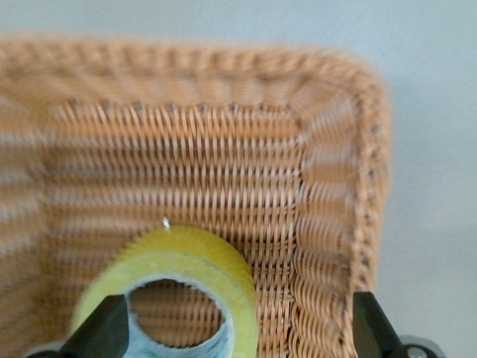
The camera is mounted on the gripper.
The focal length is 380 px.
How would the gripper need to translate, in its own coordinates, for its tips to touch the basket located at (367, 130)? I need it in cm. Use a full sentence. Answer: I can touch the basket located at (367, 130) with my fingertips by moving 6.4 cm to the right, 7.1 cm up and 4.4 cm forward.
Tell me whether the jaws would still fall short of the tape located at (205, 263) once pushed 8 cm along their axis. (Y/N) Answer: N
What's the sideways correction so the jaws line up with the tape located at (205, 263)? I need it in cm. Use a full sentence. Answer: With respect to the gripper tips, the lateral displacement of the tape located at (205, 263) is 2.3 cm to the left.
